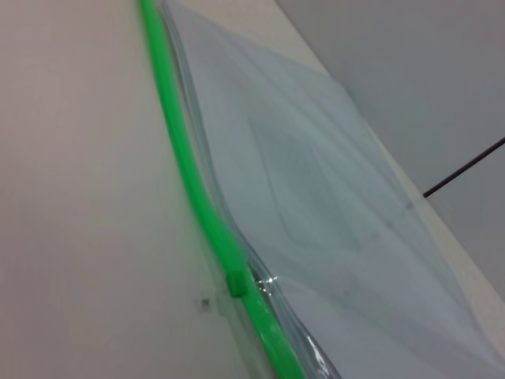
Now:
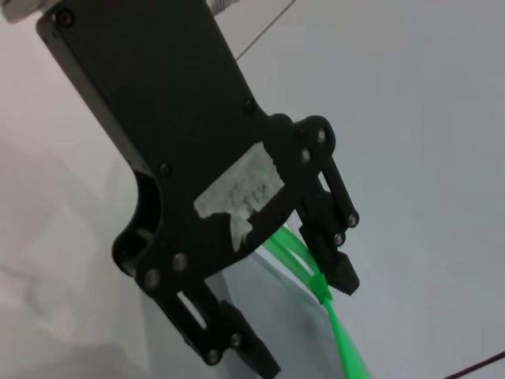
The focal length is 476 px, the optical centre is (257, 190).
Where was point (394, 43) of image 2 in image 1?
out of view
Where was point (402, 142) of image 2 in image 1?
out of view
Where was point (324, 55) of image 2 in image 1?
out of view
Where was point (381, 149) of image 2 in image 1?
out of view
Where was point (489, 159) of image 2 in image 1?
out of view
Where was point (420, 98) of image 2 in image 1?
out of view
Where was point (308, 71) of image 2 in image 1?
out of view
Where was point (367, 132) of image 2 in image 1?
out of view
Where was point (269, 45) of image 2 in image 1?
out of view
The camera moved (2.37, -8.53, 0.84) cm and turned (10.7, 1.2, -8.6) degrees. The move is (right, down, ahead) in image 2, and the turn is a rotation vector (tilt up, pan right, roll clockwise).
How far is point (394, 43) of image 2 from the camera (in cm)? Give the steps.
In image 1: out of view, so can't triangulate
Depth ~ 47.7 cm
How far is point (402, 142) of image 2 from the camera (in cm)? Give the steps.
In image 1: out of view, so can't triangulate
Depth ~ 46.2 cm
